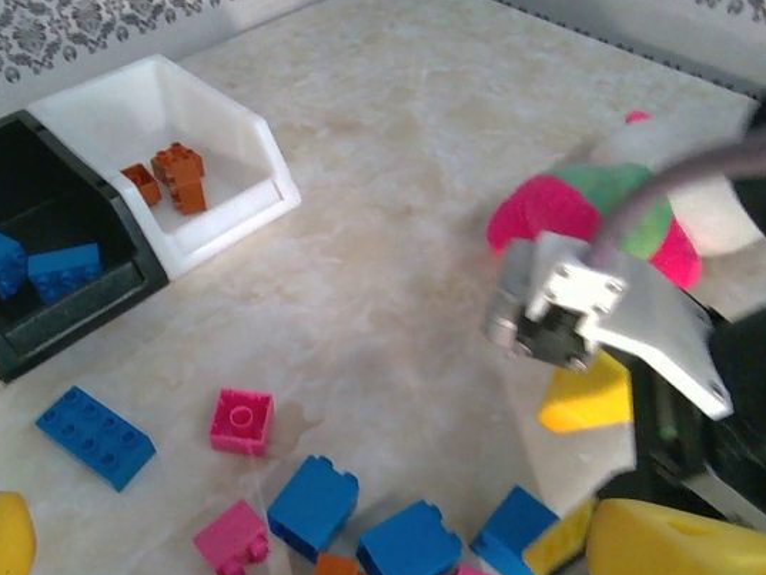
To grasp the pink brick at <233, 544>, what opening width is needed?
Best guess: 3.1 cm.
